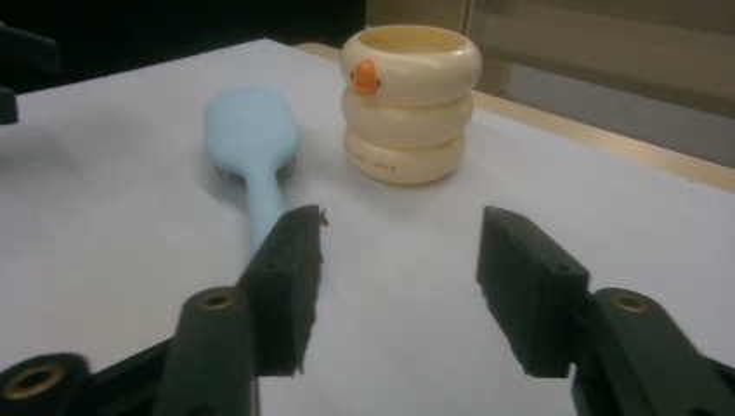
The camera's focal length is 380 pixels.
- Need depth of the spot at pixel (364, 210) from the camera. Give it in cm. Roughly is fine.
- approx. 28 cm
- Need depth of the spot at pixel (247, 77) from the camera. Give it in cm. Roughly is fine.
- approx. 49 cm
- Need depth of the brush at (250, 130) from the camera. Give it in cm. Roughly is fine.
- approx. 29 cm
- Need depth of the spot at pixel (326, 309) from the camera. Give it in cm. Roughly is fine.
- approx. 21 cm
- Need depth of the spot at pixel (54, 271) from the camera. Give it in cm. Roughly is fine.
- approx. 23 cm
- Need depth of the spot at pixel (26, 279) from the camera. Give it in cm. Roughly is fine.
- approx. 22 cm
